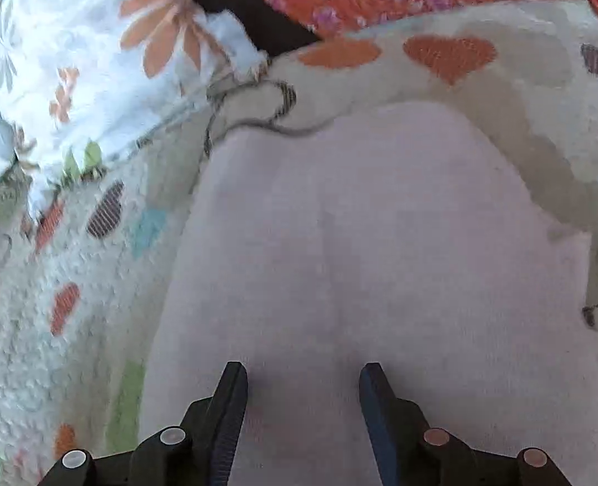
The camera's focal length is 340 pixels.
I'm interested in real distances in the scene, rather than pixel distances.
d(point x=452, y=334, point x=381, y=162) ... 10 centimeters
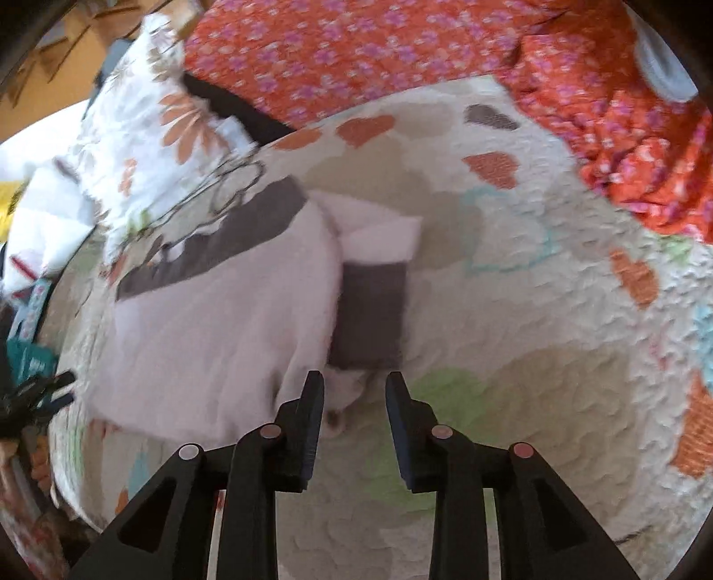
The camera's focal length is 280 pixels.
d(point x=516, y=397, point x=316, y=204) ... 22 centimeters
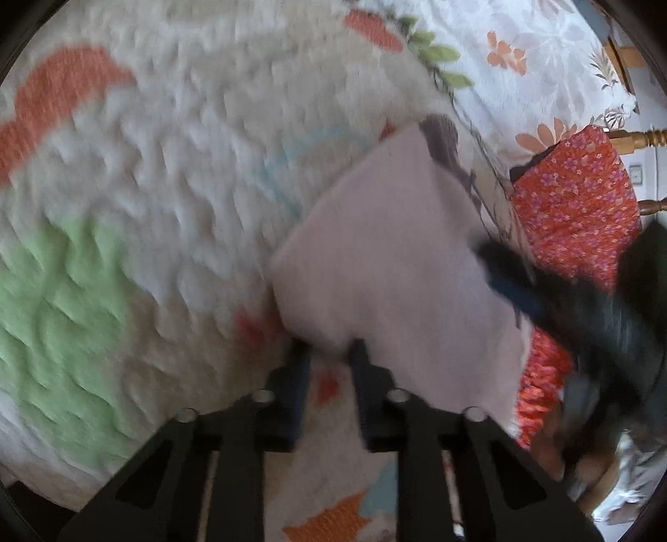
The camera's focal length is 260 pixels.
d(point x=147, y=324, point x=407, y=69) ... 33 centimeters
